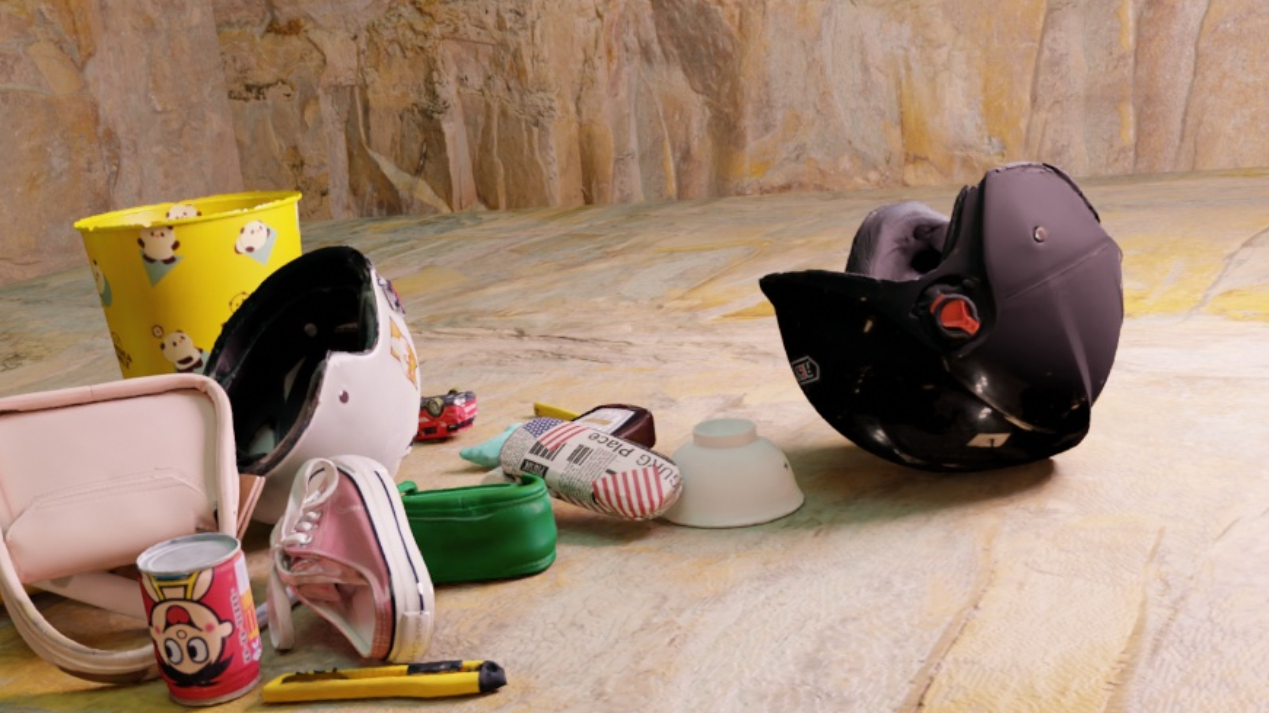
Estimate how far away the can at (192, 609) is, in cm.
84.7
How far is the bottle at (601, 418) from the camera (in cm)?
117.3
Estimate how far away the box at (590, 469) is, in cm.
106.2
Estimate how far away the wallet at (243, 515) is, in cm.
103.1
